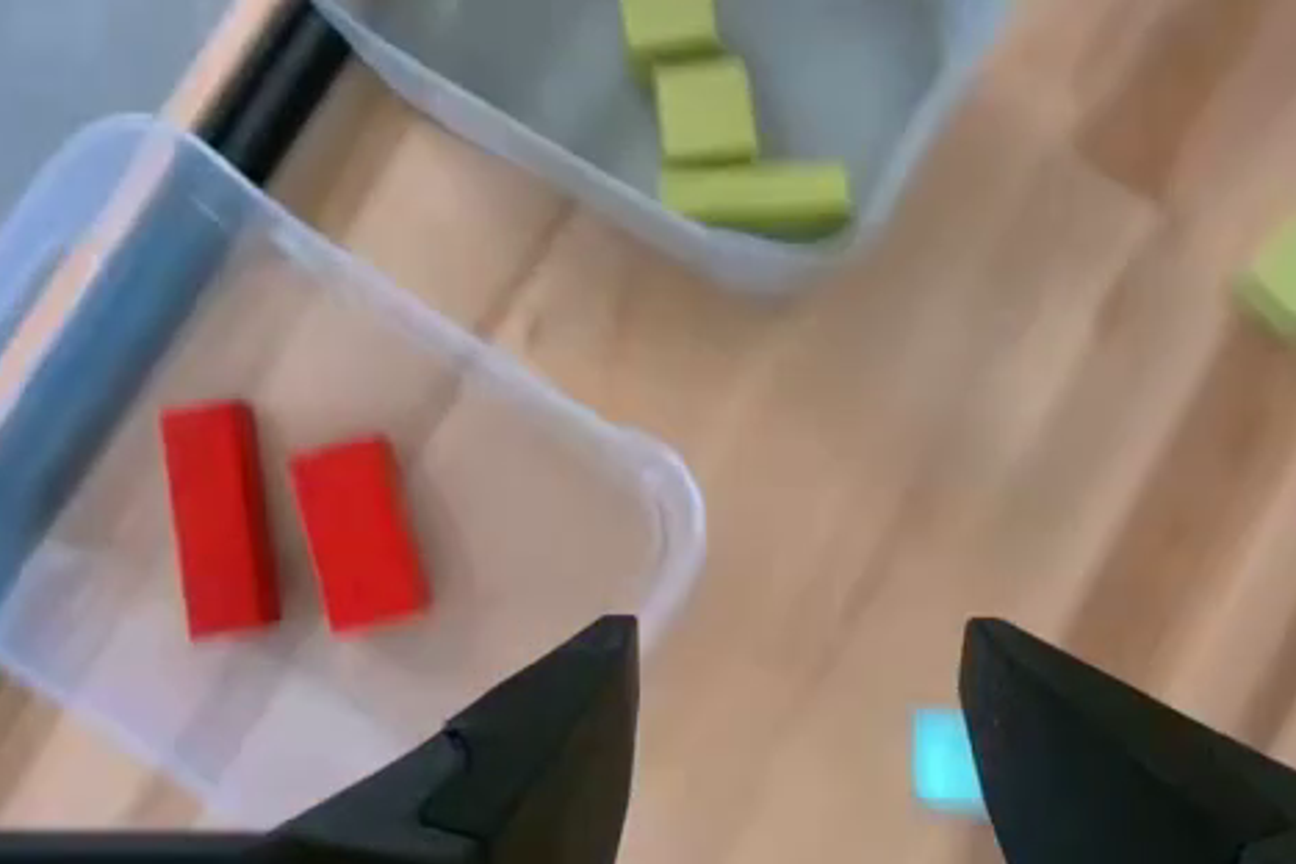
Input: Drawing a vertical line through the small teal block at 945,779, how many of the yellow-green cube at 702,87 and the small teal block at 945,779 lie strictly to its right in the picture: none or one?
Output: None
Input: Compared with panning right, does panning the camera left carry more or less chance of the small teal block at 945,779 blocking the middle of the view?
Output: Less
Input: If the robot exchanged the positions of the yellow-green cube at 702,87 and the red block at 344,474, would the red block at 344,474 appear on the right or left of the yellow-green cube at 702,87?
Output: Right
